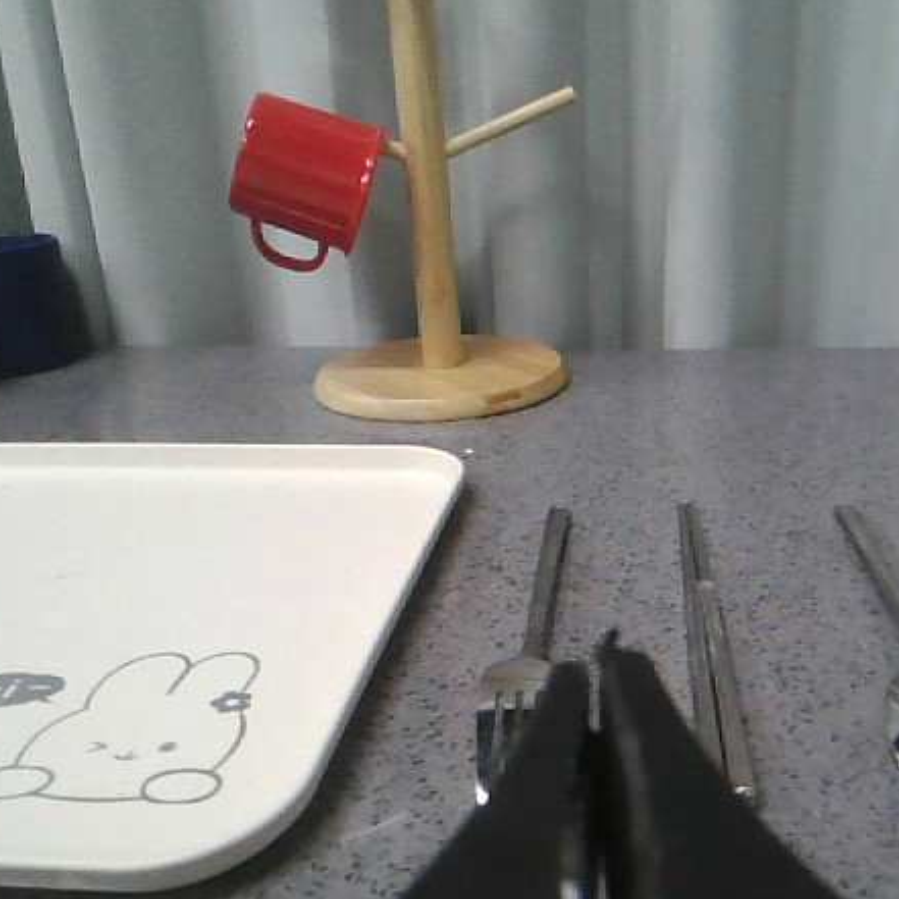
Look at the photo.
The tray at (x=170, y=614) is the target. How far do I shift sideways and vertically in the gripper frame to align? left 14.6 centimeters and down 10.1 centimeters
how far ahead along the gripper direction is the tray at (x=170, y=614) 20.6 centimeters
